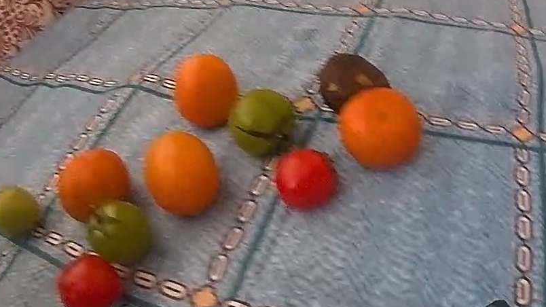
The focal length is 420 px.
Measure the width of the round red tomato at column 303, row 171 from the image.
0.027m.
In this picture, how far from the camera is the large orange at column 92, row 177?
0.180m.
